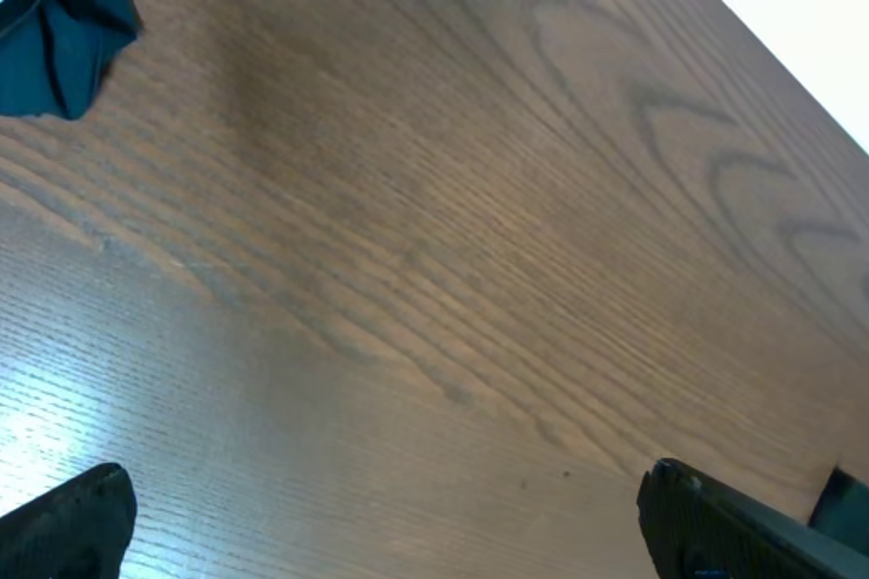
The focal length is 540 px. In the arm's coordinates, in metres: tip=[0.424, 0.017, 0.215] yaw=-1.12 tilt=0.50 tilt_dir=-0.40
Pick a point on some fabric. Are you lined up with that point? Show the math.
Fabric: at (4, 57)
Where the gripper would land: (233, 309)
Gap right in the image ≈ -0.094 m
Gap up in the image ≈ 0.114 m
Image right, in the arm's axes = (cos(yaw), sin(yaw)) = (cos(-1.12), sin(-1.12)) = (0.436, -0.900)
Image up, in the arm's axes = (-sin(yaw), cos(yaw)) = (0.900, 0.436)
Move = gap right * image right + gap up * image up = -0.094 * (0.436, -0.900) + 0.114 * (0.900, 0.436) = (0.062, 0.134) m
Target = tip + move = (0.424, 0.017) + (0.062, 0.134) = (0.486, 0.151) m
Length of the move = sqrt(0.062^2 + 0.134^2) = 0.148 m
Lined up (within 0.02 m)? 0.148 >= 0.02, so no
